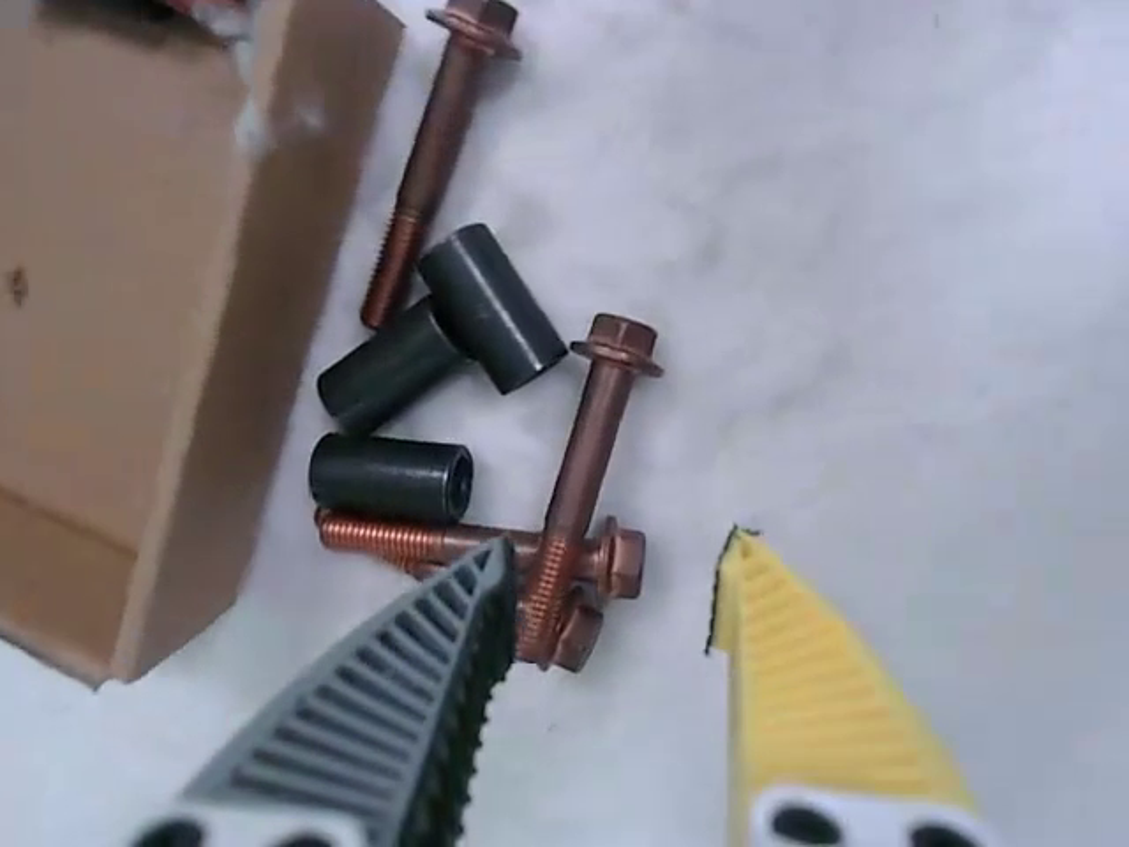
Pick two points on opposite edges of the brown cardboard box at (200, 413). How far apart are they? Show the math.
True span ≈ 16.1 cm
Opposite edges: (200, 37), (200, 629)
Span in pixels = 629 − 37 = 592 px
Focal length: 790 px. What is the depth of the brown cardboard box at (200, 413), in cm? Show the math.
Depth = focal length × true span ÷ span in pixels = 790 × 16.1 ÷ 592 = 21.5 cm
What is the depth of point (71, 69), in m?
0.232
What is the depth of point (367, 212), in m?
0.213
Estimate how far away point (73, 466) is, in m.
0.254
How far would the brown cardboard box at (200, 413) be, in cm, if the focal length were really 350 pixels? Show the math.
Depth = focal length × true span ÷ span in pixels = 350 × 16.1 ÷ 592 = 9.5 cm
